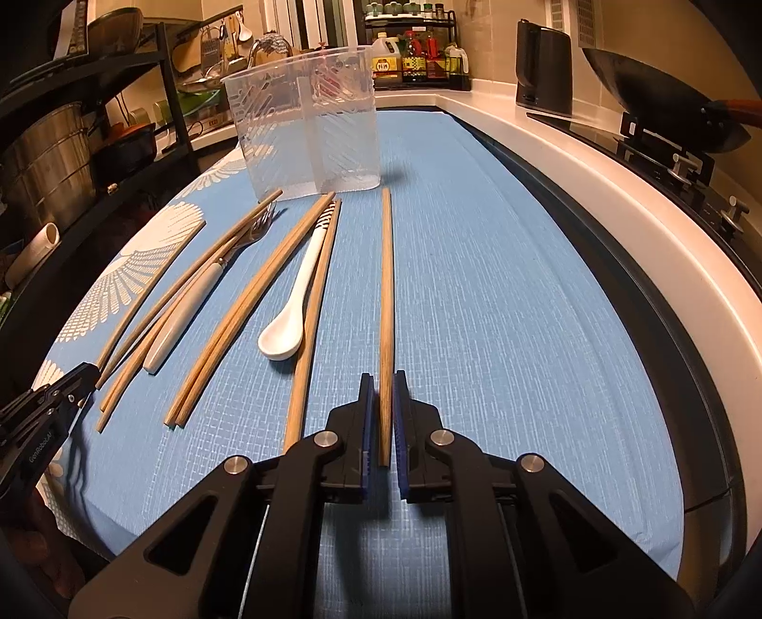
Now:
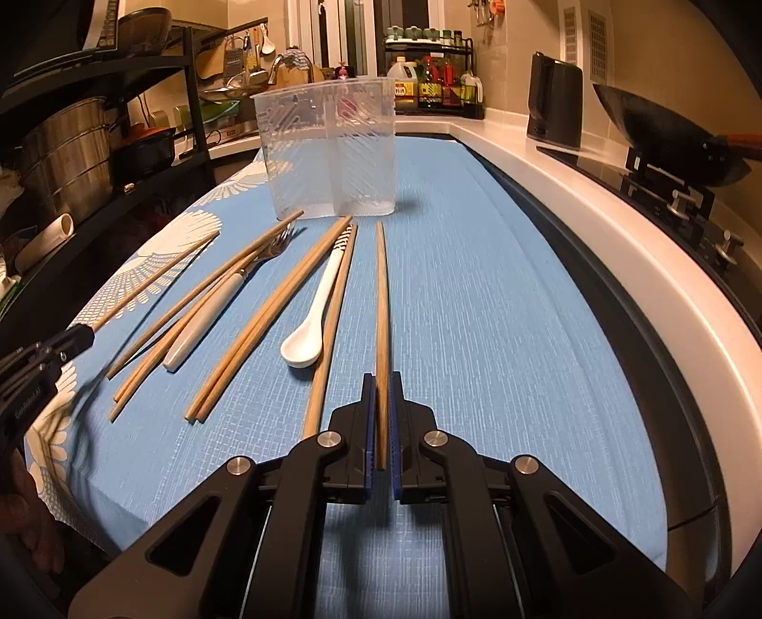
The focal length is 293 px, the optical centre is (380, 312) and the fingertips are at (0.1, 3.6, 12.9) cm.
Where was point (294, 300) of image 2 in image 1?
[274, 286]
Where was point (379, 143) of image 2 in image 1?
[360, 118]
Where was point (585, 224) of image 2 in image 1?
[583, 188]
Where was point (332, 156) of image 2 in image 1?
[310, 135]
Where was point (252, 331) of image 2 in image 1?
[229, 324]
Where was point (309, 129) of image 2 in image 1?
[287, 112]
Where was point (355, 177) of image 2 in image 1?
[337, 153]
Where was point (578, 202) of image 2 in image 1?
[575, 165]
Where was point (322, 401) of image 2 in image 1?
[305, 395]
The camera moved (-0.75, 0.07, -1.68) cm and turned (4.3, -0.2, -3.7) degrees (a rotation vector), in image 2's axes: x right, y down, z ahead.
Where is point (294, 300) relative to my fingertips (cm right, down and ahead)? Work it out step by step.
Same point in image 1: (274, 286)
Lens distortion: too large to triangulate
Depth by eye ≈ 20.4 cm
Right of the camera ≈ -6.2 cm
Down from the camera ≈ -0.9 cm
Offset = (right, down, depth) - fingertips = (-6.2, -0.9, 20.4) - (0.1, 3.6, 12.9) = (-6.3, -4.5, 7.5) cm
Would the fingertips close on that exact spot? no
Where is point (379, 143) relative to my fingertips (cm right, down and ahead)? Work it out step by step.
Same point in image 1: (360, 118)
Lens distortion: too large to triangulate
Depth by eye ≈ 26.4 cm
Right of the camera ≈ -0.1 cm
Down from the camera ≈ -17.3 cm
Offset = (right, down, depth) - fingertips = (-0.1, -17.3, 26.4) - (0.1, 3.6, 12.9) = (-0.2, -20.9, 13.5) cm
Would the fingertips close on that exact spot? no
